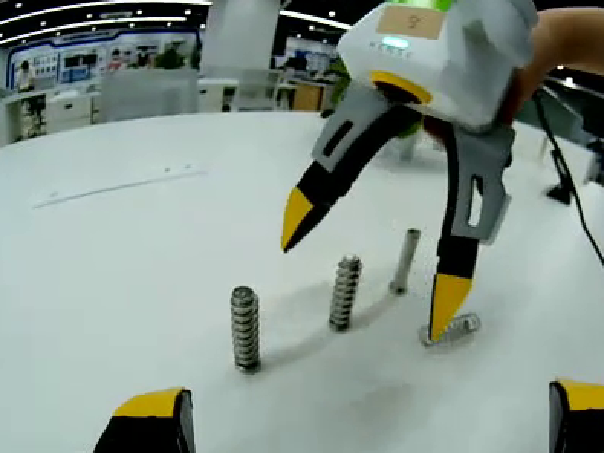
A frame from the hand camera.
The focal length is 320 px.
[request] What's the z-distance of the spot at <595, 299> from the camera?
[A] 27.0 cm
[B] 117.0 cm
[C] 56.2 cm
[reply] [A] 27.0 cm
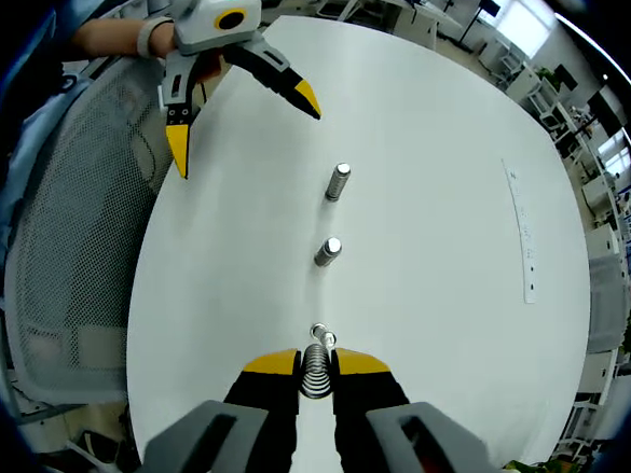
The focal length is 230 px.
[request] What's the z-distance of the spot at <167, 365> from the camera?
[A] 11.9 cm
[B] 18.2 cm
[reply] [B] 18.2 cm
